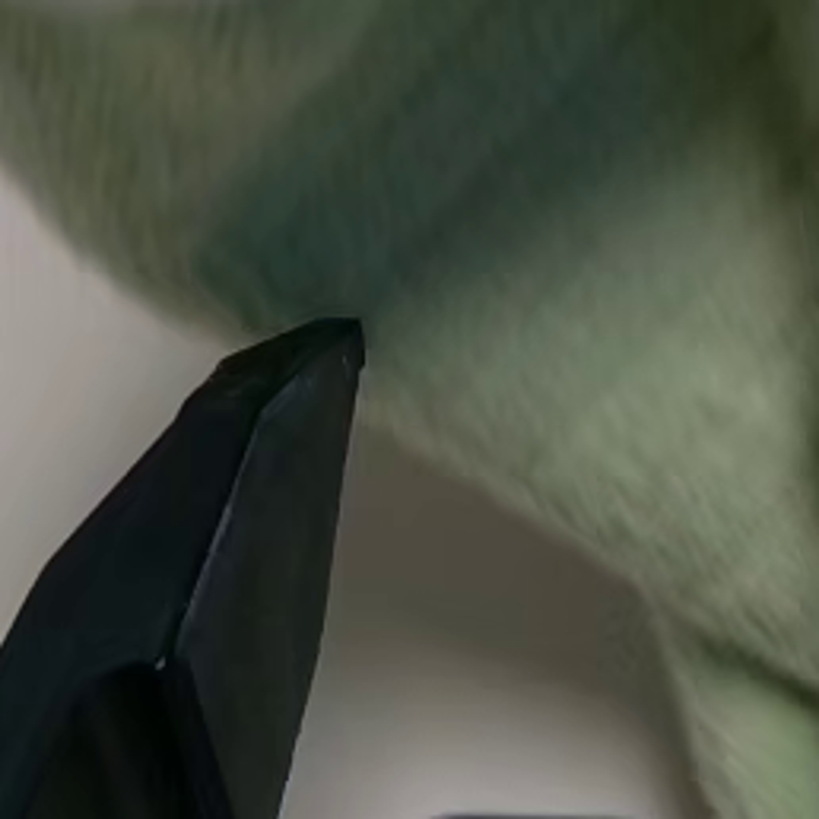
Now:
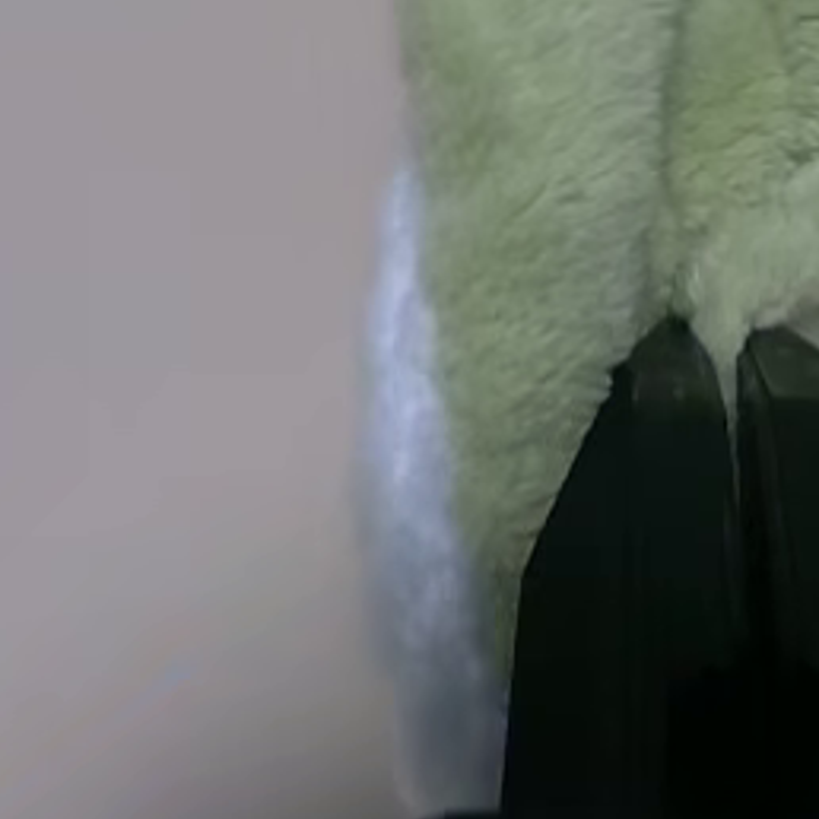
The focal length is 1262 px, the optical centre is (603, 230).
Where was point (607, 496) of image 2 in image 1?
on the gripper
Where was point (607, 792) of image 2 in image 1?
on the gripper
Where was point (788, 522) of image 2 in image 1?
on the gripper
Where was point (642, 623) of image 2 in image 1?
on the gripper
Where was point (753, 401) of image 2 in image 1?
on the gripper
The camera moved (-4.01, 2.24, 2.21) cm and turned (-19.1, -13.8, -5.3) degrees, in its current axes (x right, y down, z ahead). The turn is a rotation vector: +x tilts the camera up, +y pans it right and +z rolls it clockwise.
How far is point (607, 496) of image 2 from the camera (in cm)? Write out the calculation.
In image 1: it moves with the camera, so can't triangulate
Depth ≈ 9.2 cm
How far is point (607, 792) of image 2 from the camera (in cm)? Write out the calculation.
In image 1: it moves with the camera, so can't triangulate
Depth ≈ 6.9 cm
